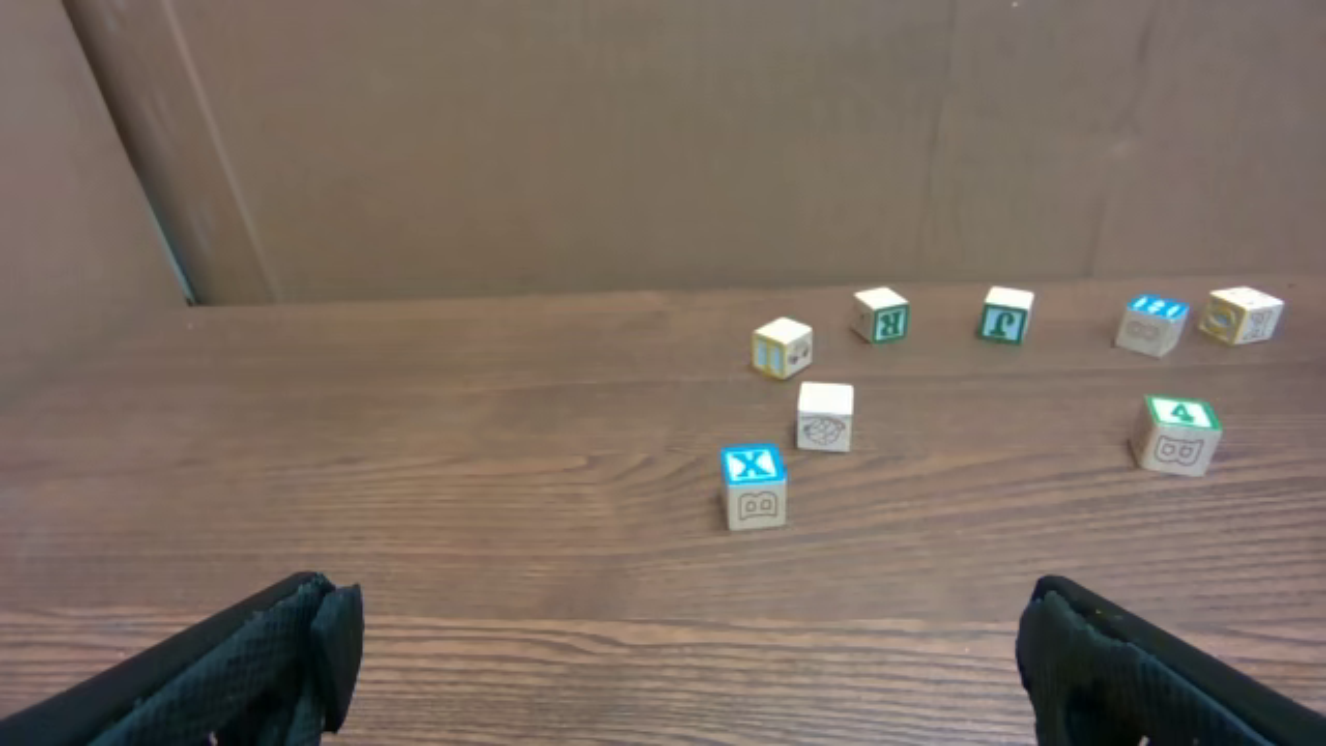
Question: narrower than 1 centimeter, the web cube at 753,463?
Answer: no

